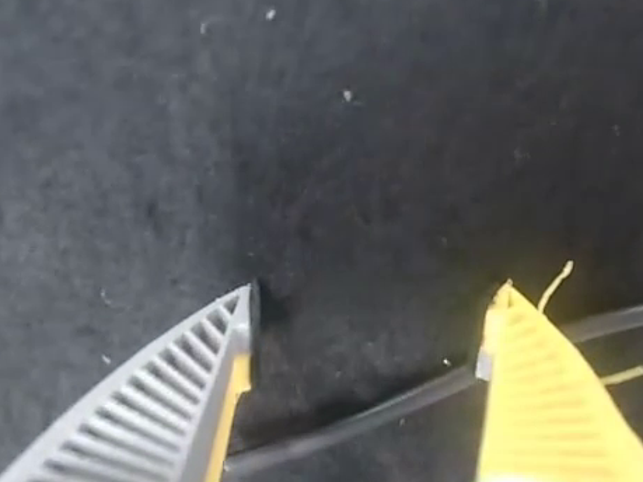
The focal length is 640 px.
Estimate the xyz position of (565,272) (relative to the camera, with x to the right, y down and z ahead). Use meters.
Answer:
(0.045, 0.006, 0.119)

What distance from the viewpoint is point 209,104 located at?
10.4cm

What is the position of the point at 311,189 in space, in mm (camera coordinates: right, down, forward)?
(-2, -9, 110)

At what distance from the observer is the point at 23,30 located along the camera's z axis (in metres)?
0.098

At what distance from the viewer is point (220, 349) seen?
0.103 m

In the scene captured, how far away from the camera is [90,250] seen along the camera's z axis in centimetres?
11.4

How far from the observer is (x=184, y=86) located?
102mm

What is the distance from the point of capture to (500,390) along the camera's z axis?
9.6 cm

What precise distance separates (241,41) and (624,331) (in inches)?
3.56

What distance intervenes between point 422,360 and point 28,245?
0.076 meters

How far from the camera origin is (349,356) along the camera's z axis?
12.6 centimetres

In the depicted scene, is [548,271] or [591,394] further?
[548,271]

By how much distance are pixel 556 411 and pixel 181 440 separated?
0.052 meters

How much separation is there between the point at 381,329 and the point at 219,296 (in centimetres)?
3.2

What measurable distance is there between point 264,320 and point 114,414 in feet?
0.120

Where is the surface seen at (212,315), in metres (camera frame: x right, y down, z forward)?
(-0.019, 0.013, 0.112)

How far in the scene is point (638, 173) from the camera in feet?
0.366

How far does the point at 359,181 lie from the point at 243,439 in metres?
0.061

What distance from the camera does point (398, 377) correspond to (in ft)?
0.421

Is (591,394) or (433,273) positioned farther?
(433,273)

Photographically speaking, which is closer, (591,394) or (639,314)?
(591,394)
